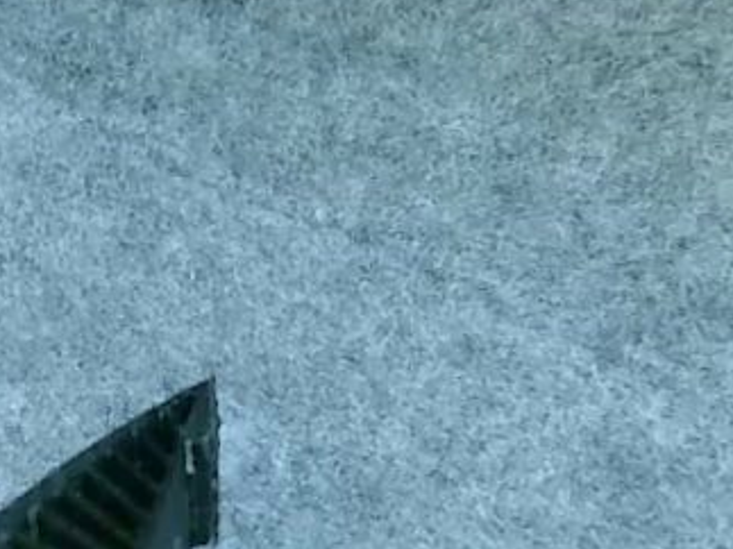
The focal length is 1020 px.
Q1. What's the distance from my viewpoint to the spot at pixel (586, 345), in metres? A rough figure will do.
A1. 0.21 m.

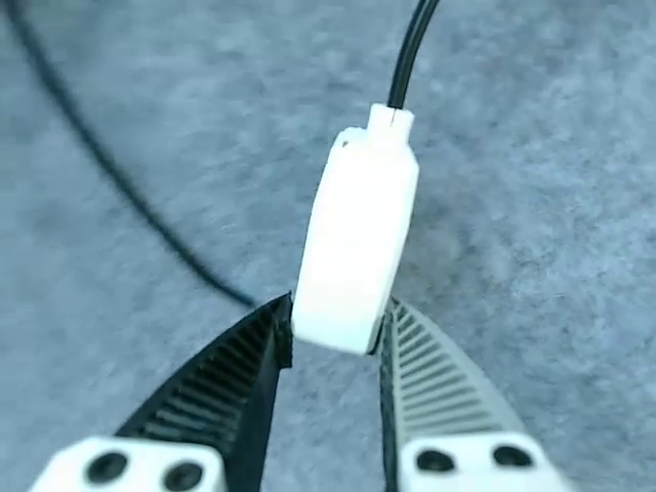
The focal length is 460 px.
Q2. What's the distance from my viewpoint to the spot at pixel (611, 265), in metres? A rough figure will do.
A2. 0.14 m.

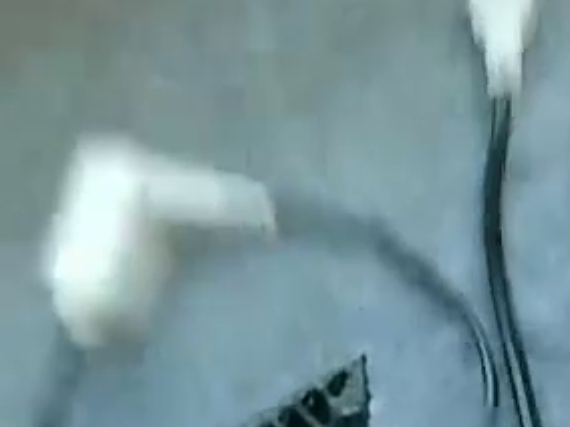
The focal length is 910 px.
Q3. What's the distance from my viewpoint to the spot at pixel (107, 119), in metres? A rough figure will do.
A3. 0.30 m.

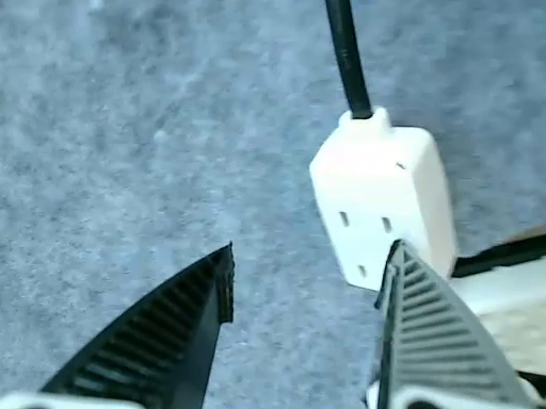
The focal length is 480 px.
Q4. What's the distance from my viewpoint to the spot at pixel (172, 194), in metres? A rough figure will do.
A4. 0.15 m.

